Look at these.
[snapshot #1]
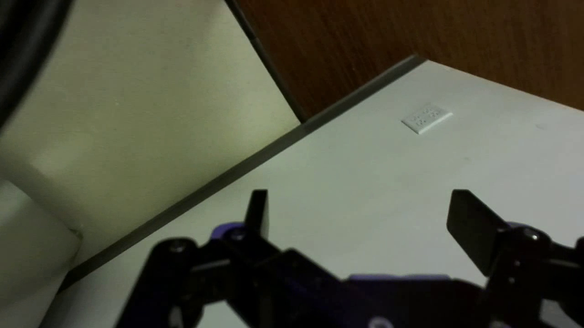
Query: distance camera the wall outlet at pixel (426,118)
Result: 1.07 metres
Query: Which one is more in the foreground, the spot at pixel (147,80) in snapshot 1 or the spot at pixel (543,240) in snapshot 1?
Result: the spot at pixel (543,240) in snapshot 1
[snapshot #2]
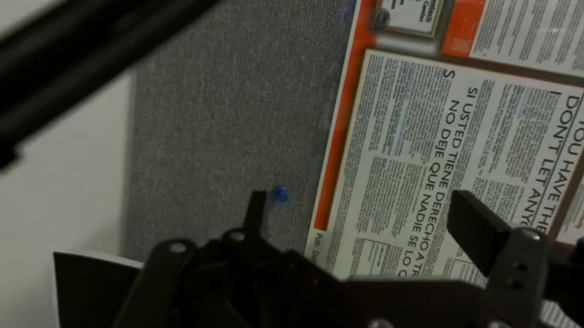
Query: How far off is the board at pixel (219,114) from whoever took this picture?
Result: 0.23 metres
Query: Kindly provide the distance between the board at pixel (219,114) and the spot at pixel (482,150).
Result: 0.18 metres
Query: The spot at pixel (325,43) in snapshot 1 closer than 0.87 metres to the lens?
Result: nope
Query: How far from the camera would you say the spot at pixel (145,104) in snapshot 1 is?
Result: 1.34 metres
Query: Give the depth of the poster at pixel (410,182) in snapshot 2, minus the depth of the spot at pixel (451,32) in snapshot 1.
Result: -1.15 metres
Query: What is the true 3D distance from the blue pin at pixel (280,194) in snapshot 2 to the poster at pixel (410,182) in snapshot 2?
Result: 0.09 metres
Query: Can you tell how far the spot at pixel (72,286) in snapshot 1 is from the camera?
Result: 1.41 metres
